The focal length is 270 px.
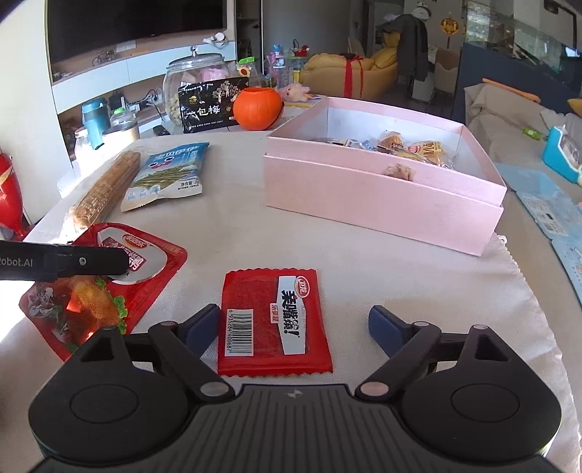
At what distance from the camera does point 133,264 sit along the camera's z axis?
6.55 inches

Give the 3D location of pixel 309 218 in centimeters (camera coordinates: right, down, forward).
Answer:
(1.3, -2.3, 23.4)

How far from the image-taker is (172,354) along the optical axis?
2.73 inches

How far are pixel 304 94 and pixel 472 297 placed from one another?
1108 millimetres

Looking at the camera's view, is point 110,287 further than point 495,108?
No

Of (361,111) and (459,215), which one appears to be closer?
(459,215)

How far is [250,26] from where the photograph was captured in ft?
6.88

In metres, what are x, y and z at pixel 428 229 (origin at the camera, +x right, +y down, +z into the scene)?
(0.108, -0.012, 0.200)

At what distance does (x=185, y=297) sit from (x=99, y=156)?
1.609 feet

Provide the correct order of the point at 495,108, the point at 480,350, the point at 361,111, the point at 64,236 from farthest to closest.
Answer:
the point at 495,108 → the point at 361,111 → the point at 64,236 → the point at 480,350

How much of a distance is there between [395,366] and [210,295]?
0.13 m

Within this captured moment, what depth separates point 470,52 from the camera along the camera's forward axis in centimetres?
115.1

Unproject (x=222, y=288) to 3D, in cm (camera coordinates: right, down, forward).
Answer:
(-4.8, 2.9, 17.6)

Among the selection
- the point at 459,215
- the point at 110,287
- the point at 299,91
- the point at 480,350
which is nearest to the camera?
the point at 480,350

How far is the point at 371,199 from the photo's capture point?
0.20 metres

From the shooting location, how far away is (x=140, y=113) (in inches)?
67.91

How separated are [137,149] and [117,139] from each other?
136 millimetres

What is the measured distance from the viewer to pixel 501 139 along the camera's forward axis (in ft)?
2.71

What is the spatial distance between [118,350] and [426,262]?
200 millimetres

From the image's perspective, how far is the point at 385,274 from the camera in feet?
0.60

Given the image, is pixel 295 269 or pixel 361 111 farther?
pixel 361 111

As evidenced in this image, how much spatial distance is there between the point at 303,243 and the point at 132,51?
218.6 cm

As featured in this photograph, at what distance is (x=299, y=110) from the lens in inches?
38.29
